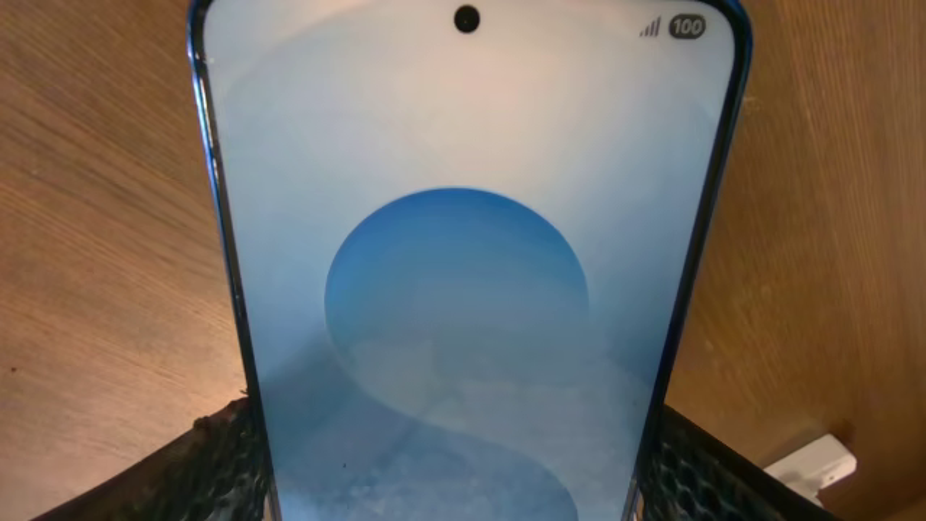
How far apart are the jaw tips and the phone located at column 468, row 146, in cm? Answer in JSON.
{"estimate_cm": 5.7}
